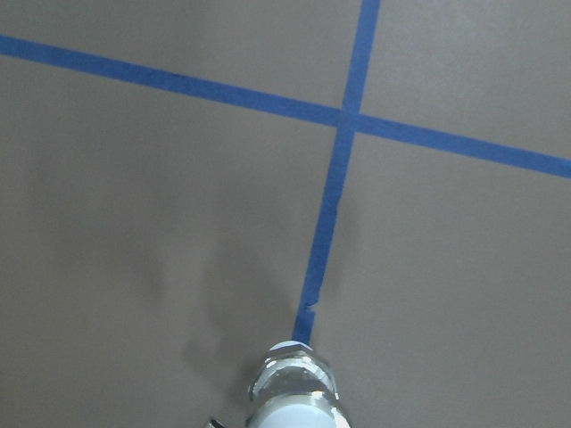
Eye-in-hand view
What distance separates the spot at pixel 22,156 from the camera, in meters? 0.219m
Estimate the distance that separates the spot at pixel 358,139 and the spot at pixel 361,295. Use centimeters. 8.5cm
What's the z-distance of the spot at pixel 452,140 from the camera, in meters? 0.227m
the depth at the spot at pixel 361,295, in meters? 0.227m
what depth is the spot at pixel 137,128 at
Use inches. 8.7in
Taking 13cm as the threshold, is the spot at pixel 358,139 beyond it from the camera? yes
